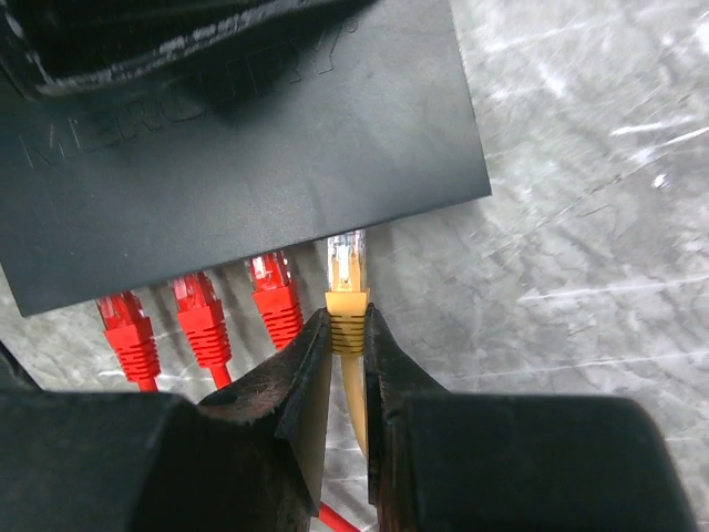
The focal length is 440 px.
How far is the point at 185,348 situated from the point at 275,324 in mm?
60

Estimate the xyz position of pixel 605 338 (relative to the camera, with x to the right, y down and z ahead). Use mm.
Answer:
(89, 27, 158)

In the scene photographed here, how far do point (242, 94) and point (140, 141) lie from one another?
34 mm

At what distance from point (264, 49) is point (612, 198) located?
120 mm

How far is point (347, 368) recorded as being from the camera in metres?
0.145

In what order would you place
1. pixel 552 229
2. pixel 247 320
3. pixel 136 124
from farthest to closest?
pixel 247 320 → pixel 552 229 → pixel 136 124

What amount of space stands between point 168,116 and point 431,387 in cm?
10.2

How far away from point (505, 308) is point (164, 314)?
13.4 centimetres

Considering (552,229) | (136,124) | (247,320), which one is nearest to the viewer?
(136,124)

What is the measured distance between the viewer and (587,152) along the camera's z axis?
14.3 centimetres

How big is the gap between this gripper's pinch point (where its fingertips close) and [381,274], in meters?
0.023

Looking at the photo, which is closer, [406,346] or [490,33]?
[490,33]

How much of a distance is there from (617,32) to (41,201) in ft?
0.614

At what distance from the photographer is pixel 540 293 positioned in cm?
15.7

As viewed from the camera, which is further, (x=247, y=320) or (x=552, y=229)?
(x=247, y=320)

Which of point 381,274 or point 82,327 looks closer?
point 381,274

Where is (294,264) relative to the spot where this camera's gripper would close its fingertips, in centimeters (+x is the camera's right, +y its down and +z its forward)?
(-2.0, -1.8, 1.5)

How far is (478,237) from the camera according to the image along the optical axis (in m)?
0.154

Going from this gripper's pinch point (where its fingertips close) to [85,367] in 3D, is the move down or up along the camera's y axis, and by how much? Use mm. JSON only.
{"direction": "down", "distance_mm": 26}

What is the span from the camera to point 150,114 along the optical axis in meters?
0.123

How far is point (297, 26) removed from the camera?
0.116m

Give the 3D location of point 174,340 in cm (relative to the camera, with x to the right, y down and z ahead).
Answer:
(-7.7, 3.2, 17.8)

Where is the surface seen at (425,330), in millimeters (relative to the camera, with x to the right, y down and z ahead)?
(24, 25, 165)

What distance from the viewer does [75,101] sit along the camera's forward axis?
4.97 inches

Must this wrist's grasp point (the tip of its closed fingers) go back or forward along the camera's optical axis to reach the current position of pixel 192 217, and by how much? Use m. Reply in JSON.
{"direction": "back", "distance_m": 0.021}

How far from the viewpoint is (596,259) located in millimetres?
152

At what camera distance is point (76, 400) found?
0.034 meters
